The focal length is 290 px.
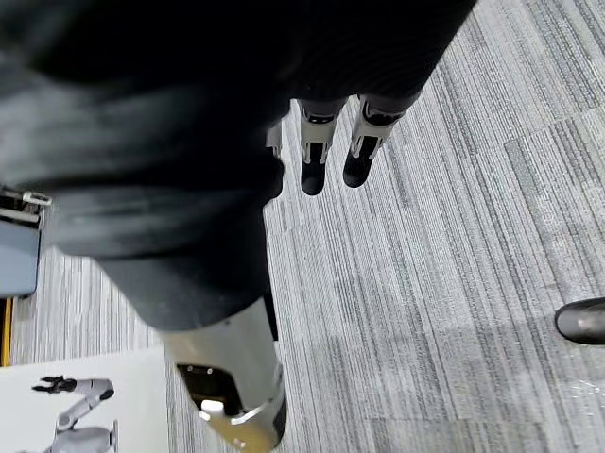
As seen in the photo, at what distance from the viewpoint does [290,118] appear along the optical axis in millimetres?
797

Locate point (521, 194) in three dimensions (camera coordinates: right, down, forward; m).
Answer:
(0.405, -0.078, 0.516)

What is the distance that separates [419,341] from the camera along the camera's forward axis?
570 millimetres

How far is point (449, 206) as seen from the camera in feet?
1.87

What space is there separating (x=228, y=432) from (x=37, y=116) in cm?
9.1

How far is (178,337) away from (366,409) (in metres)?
0.66

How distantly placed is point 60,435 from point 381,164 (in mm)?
1028

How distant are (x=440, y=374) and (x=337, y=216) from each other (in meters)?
0.38

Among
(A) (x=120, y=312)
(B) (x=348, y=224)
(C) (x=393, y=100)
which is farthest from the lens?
(A) (x=120, y=312)

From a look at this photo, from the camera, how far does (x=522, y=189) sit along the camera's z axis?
0.52 m

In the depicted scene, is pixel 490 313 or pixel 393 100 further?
pixel 490 313

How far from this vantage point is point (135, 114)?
0.04 m

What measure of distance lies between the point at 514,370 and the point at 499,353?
0.03 meters

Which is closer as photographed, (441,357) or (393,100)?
(393,100)

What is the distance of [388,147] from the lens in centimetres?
64.5

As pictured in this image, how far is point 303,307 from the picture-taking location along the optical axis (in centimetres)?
70.9

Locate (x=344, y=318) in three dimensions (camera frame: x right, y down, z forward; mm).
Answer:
(113, 182, 653)

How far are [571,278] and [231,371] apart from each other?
0.61 m

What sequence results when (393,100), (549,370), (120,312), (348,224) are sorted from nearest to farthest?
(393,100), (549,370), (348,224), (120,312)

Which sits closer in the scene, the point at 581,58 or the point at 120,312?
the point at 581,58

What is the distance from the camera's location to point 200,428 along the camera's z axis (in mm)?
872

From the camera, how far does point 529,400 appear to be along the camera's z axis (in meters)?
0.47

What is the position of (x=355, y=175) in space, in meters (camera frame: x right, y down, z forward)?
(0.038, -0.039, 0.179)
